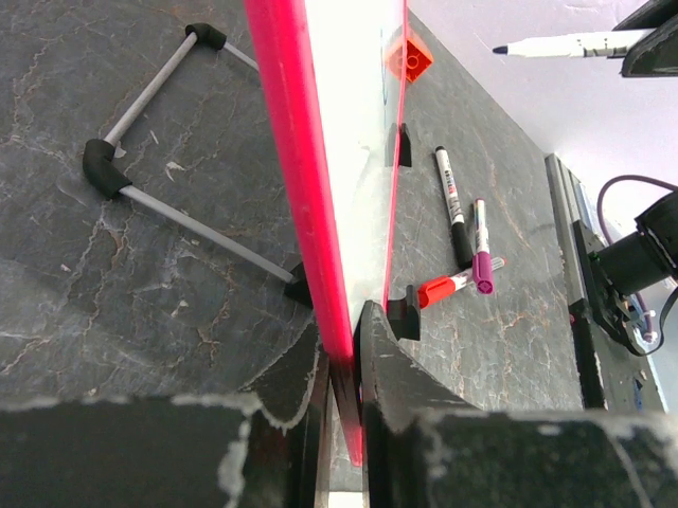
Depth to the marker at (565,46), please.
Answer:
0.197 metres
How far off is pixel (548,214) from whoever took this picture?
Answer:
0.571 metres
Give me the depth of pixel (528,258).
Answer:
0.445 metres
